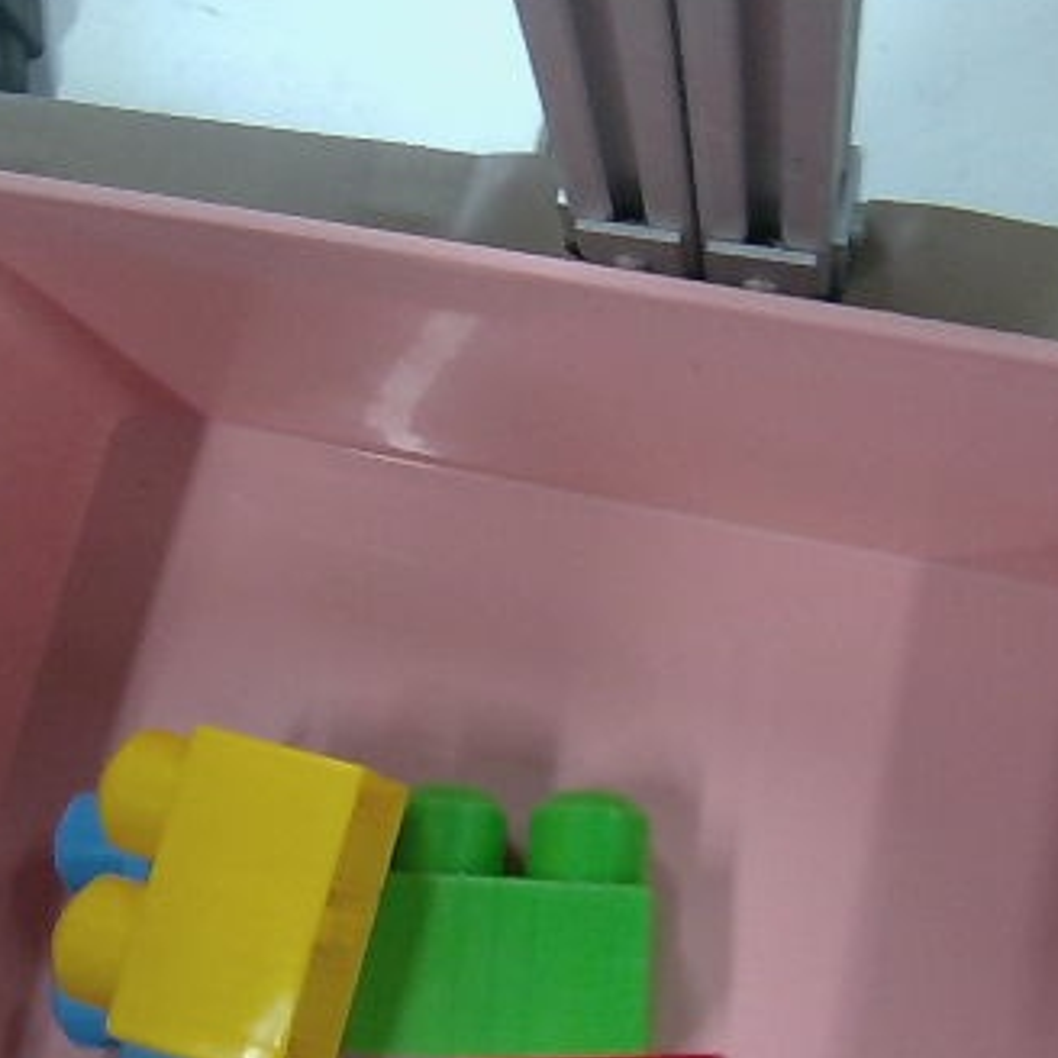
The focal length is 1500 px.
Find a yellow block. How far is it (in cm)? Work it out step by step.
Pixel: (217, 966)
Opposite edges: (180, 1056), (264, 742)
Apparent size = √((264 - 180)² + (1056 - 742)²) = 325 px
Physical size ≈ 6.2 cm
Depth = focal length × physical size / apparent size = 1500 × 6.2 / 325 = 28.6 cm
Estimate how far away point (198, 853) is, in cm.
29.1
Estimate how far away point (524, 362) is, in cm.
29.7
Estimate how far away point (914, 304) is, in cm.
35.6
